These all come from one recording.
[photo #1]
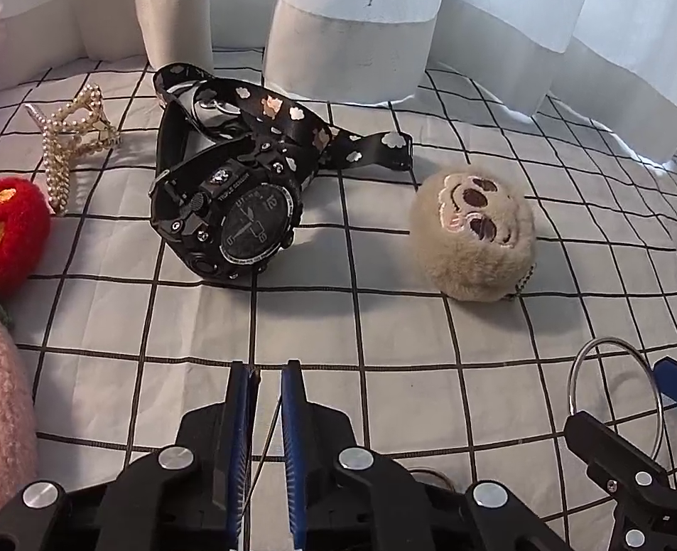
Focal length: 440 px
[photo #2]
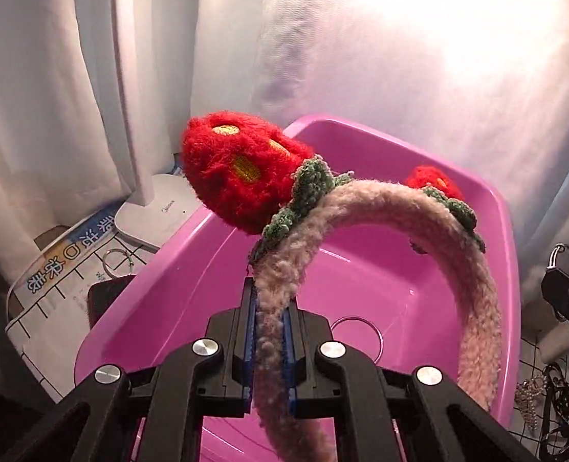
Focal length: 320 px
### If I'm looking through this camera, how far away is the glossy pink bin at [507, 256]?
Somewhere near 22.6 cm.

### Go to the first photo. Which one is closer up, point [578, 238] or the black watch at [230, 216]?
The black watch at [230, 216] is in front.

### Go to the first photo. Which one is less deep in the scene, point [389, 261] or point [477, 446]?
Point [477, 446] sits closer.

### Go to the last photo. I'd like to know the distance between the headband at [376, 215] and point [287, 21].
They're about 20.7 cm apart.

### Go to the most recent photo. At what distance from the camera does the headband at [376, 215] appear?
Somewhere near 13.6 cm.

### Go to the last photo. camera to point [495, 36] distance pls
21.0 cm or so.

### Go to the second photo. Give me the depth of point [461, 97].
Maybe 28.0 cm.

